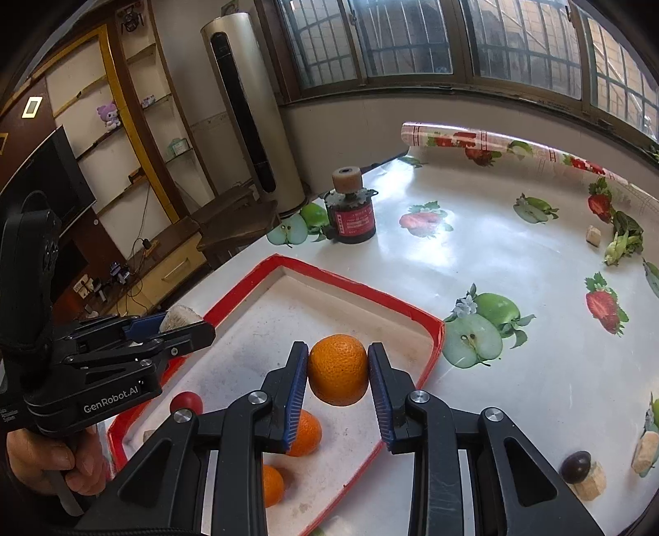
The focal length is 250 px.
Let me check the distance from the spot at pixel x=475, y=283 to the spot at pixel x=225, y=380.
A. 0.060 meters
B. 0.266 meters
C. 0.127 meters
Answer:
B.
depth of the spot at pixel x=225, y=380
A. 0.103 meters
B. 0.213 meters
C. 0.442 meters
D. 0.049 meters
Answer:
B.
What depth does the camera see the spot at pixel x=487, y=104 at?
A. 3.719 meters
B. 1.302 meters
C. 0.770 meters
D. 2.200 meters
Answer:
C.
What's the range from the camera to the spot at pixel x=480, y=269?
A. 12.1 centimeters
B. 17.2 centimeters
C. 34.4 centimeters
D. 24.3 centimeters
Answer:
D.
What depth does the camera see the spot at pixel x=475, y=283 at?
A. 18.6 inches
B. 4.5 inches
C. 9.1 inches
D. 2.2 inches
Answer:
C.
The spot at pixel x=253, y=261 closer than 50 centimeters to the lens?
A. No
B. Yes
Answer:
B.
